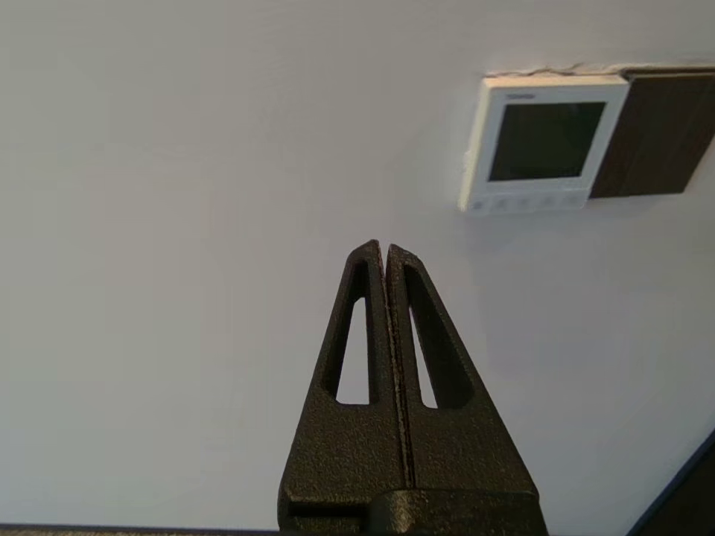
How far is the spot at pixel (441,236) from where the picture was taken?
35.8 cm
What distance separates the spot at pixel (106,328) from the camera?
34.0 cm
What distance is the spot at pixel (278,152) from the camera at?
29.2 cm
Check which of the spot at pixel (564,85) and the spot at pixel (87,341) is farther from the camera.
the spot at pixel (87,341)
